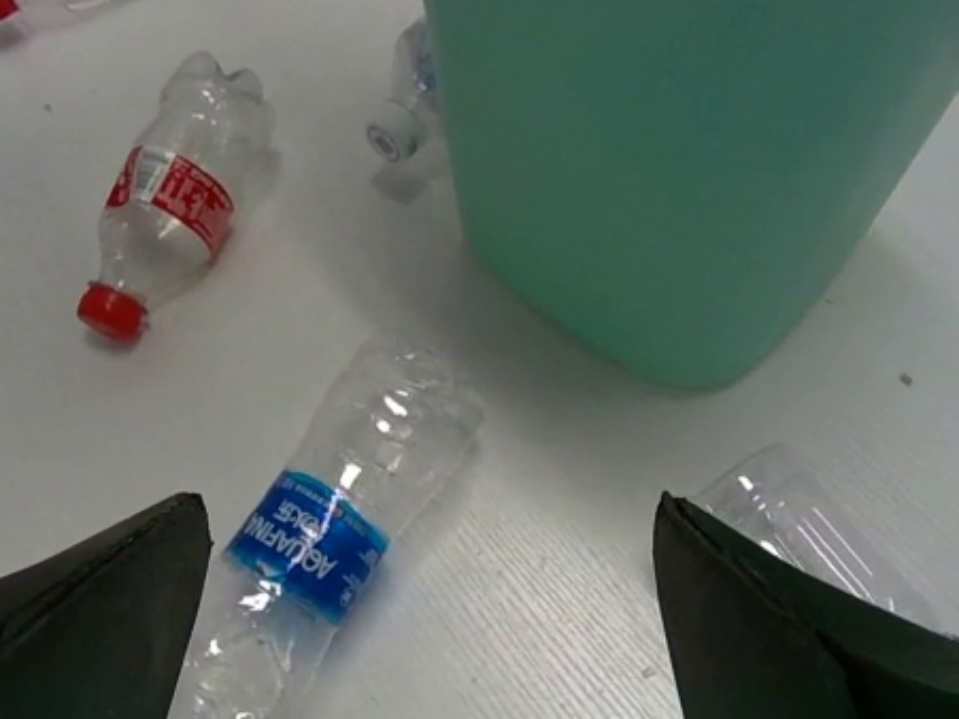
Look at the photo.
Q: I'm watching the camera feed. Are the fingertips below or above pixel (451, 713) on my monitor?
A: above
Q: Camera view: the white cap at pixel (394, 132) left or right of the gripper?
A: left
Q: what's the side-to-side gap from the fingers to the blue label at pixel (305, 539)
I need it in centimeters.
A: left 5.6cm
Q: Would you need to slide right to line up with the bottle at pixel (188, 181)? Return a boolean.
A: false
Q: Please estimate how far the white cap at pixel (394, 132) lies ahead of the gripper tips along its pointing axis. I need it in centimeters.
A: approximately 32.2cm
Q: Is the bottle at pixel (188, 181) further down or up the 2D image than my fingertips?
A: up
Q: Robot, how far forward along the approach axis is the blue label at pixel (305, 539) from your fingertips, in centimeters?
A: approximately 8.9cm
